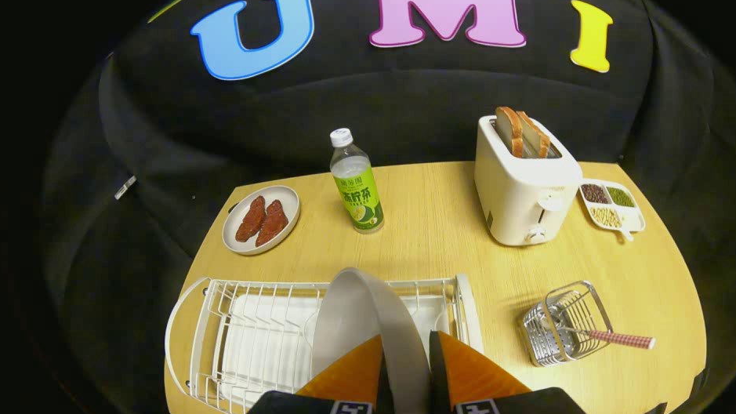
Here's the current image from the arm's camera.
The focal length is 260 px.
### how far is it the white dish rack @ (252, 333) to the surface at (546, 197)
48.9 cm

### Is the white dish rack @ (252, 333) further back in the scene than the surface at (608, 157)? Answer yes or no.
No

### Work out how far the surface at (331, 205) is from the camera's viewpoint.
54.2 cm

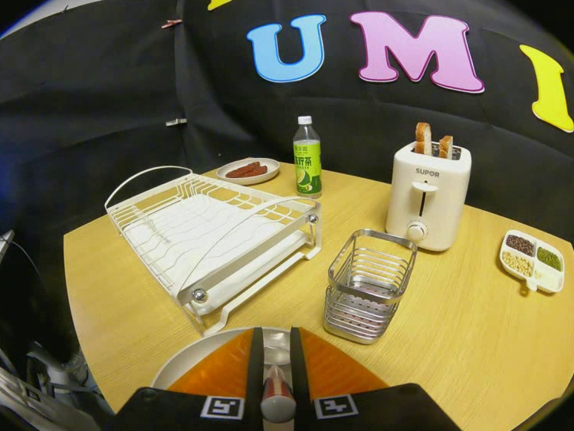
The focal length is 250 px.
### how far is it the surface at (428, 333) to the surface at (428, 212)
19.9 cm

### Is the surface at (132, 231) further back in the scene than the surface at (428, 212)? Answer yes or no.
Yes

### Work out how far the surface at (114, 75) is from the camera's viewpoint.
72.6 cm

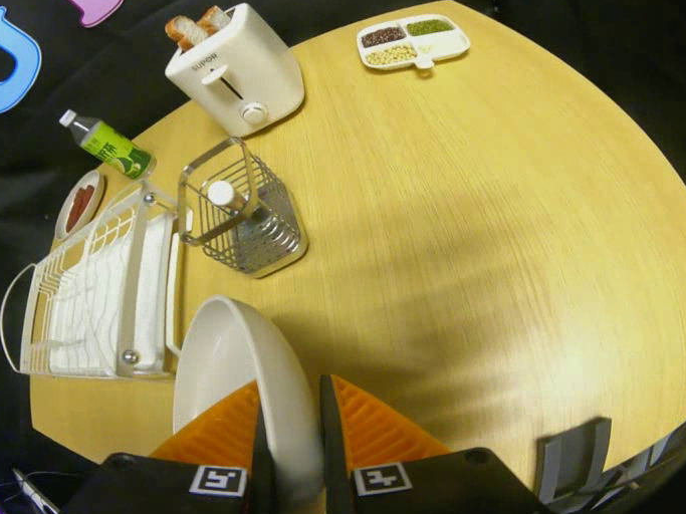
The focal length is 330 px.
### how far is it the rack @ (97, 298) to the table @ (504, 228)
52.7 cm

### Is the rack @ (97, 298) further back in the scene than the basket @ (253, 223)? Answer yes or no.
Yes

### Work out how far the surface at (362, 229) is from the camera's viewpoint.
28.2 cm

